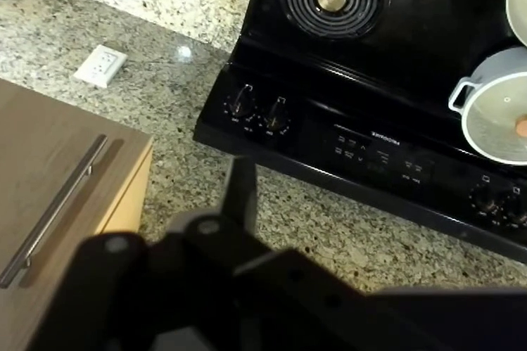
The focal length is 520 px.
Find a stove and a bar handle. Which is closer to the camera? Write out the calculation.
Stove: at (374, 16), depth ≈ 108.8 cm
Bar handle: at (21, 259), depth ≈ 51.6 cm
Comparison: 51.6 < 108.8
Closer: bar handle
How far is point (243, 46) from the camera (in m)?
1.194
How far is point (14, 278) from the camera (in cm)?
51.9
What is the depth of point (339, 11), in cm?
109.4
